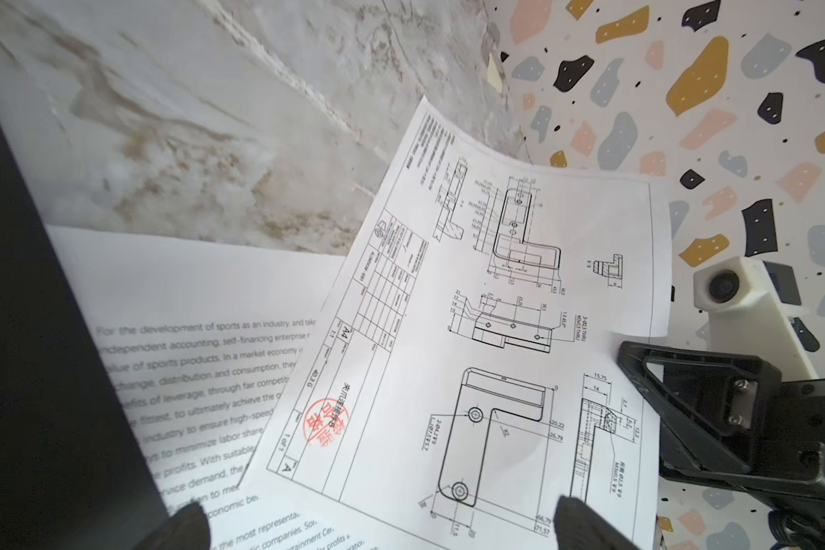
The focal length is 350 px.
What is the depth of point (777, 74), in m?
0.329
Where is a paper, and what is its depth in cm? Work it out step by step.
Location: (460, 406)
Edge pixels: (334, 283), (658, 427)
Apparent size = sqrt((658 - 334)^2 + (427 - 283)^2) = 355 px
Physical size: about 20.4 cm
Distance = focal length * physical size / apparent size = 350 * 20.4 / 355 = 20.1 cm
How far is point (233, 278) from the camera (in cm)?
15.9
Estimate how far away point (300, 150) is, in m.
0.196
